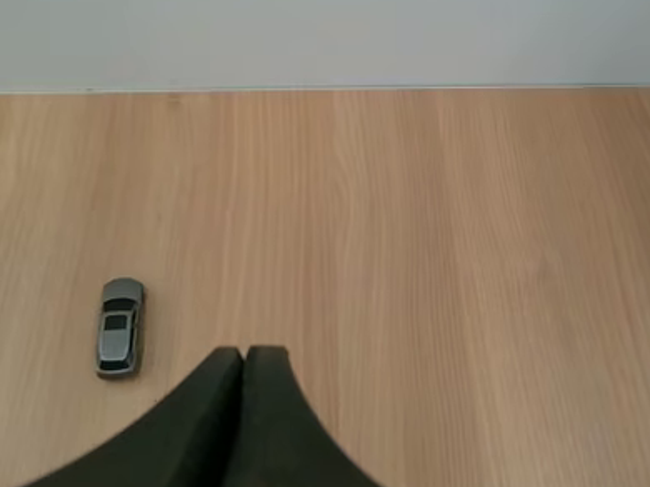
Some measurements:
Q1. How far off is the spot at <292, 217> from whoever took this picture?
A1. around 469 mm

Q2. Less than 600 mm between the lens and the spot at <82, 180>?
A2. yes

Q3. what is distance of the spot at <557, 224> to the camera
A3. around 463 mm

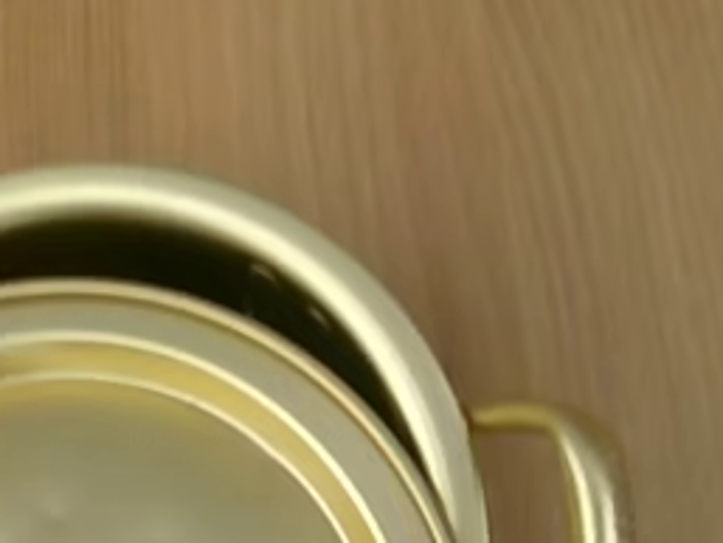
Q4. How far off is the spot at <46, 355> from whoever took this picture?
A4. around 213 mm

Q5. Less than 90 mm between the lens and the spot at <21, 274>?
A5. no

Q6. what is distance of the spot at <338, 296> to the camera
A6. around 225 mm

